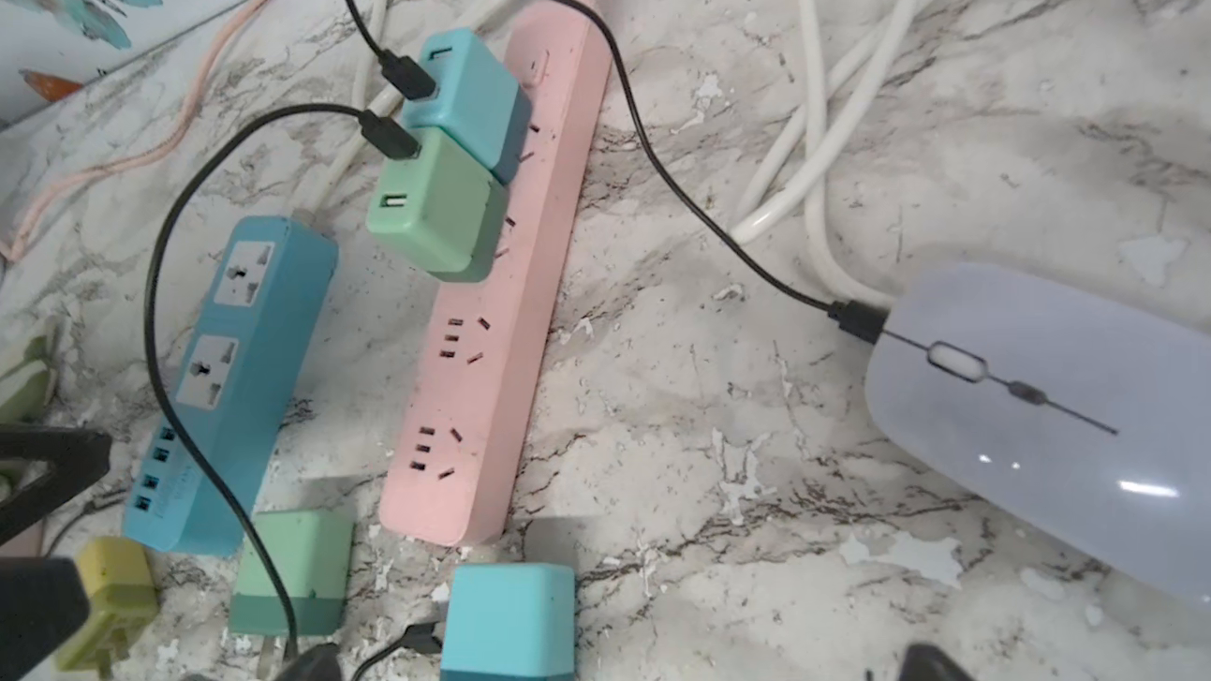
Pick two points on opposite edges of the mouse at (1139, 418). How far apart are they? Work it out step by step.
Real size: about 5.7 cm
Edges: (1084, 551), (1179, 325)
Apparent size = sqrt((1179 - 1084)^2 + (551 - 325)^2) = 245 px
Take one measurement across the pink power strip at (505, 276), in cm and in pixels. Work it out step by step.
Real size: about 21.7 cm
Edges: (435, 543), (575, 14)
Apparent size = sqrt((575 - 435)^2 + (543 - 14)^2) = 547 px
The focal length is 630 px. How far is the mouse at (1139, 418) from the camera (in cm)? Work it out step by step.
Depth = focal length * real size / apparent size = 630 * 5.7 / 245 = 14.7 cm
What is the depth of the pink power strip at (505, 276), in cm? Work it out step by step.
Depth = focal length * real size / apparent size = 630 * 21.7 / 547 = 25.0 cm
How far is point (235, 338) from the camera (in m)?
0.31
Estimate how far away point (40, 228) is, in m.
0.52
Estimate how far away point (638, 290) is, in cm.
25.6
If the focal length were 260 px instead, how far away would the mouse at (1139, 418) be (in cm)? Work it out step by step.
Depth = focal length * real size / apparent size = 260 * 5.7 / 245 = 6.0 cm
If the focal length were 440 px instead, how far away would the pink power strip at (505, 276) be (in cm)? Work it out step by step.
Depth = focal length * real size / apparent size = 440 * 21.7 / 547 = 17.5 cm
